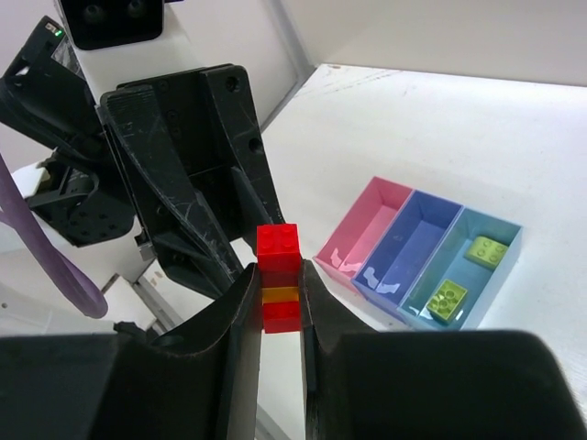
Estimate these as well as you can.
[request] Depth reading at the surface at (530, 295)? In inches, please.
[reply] 17.7in
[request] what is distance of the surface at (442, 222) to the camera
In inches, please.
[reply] 21.2in
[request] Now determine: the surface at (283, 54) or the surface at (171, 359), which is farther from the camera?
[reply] the surface at (283, 54)
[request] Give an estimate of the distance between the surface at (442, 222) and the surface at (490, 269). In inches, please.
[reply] 3.7in
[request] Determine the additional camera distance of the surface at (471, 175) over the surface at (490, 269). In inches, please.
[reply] 3.8in
